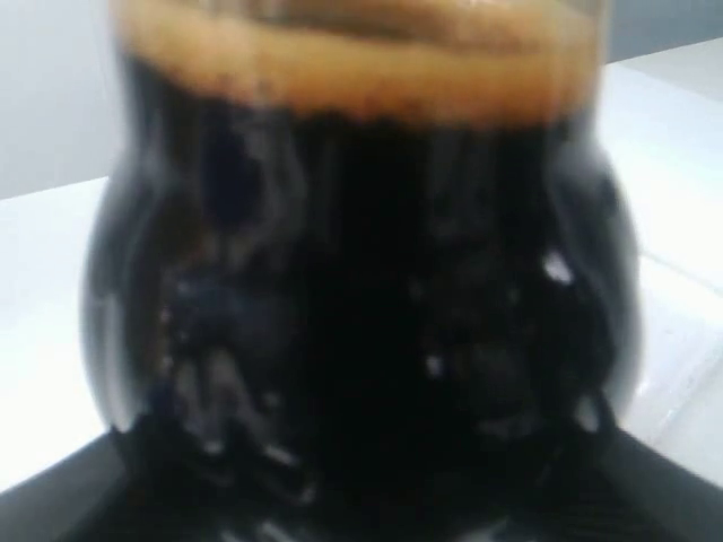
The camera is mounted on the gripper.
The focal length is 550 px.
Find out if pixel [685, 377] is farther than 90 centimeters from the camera nope
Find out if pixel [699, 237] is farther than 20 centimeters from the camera yep
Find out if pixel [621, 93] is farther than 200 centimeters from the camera nope
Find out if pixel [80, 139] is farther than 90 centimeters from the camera nope
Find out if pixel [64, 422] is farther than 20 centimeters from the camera yep
